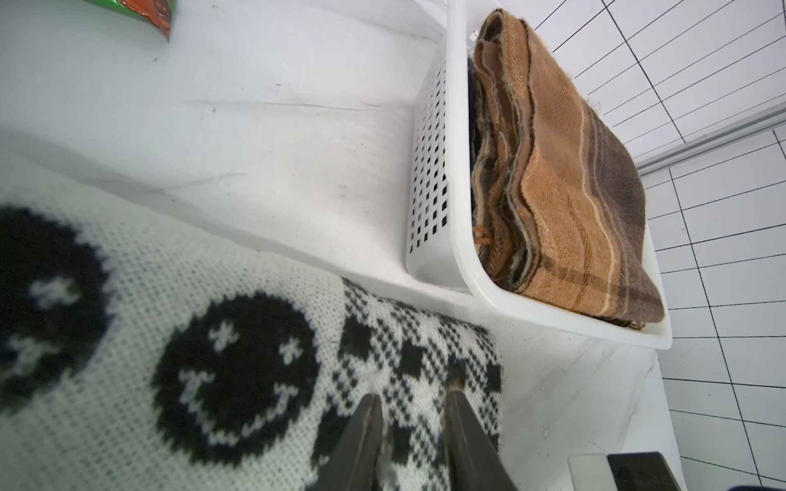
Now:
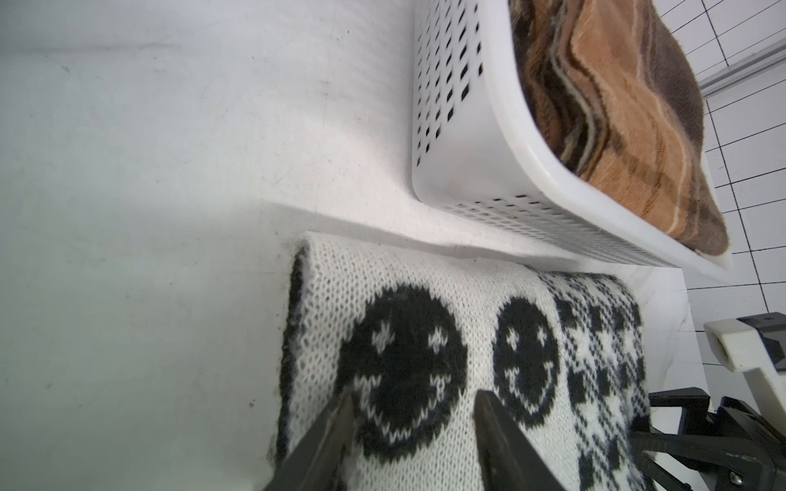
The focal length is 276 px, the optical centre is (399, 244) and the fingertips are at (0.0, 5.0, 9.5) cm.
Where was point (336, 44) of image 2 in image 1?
[353, 155]
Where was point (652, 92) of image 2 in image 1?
[594, 198]
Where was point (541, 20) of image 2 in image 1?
[501, 164]
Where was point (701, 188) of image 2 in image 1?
[630, 275]
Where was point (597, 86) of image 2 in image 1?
[535, 222]
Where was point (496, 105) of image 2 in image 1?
[456, 254]
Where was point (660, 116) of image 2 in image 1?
[596, 222]
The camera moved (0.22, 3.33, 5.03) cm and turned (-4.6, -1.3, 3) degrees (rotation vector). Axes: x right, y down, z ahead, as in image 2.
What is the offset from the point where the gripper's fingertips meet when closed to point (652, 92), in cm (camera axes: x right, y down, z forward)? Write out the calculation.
Match in image 1: (594, 198)
Lens distortion: small
Corrected for the turn = (594, 198) rotated by (4.6, 1.3, -3) degrees = (604, 163)
Shift in y = 163 - 92 = 71 px
Pixels from centre = 163 - 244 = -81 px
Depth = (focal length × move down - pixels from centre × move ahead) / shift = (276 × 3.33 - (-81) × 5.03) / 71 = (919.08 - (-407.43)) / 71 = 1326.51 / 71 = 18.7 cm
Right of the camera ≈ 17.2 cm
Down from the camera ≈ -9.7 cm
Offset = (right, down, depth) - fingertips = (17.2, -9.7, 18.7) - (0.0, 5.0, 9.5) = (17.2, -14.7, 9.2) cm
Between the fingers? no
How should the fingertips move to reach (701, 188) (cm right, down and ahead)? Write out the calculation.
Match in image 1: (630, 275)
Lens distortion: small
Corrected for the turn = (630, 275) rotated by (4.6, 1.3, -3) degrees = (641, 241)
Shift in x = 641 - 701 = -60 px
Pixels from centre = 641 - 399 = 242 px
Depth = (focal length × move right - pixels from centre × move ahead) / shift = (276 × 0.22 - 242 × 5.03) / (-60) = (60.72 - 1217.26) / (-60) = -1156.54 / (-60) = 19.3 cm
Right of the camera ≈ 21.2 cm
Down from the camera ≈ -3.7 cm
Offset = (right, down, depth) - fingertips = (21.2, -3.7, 19.3) - (0.0, 5.0, 9.5) = (21.2, -8.7, 9.8) cm
Between the fingers? no
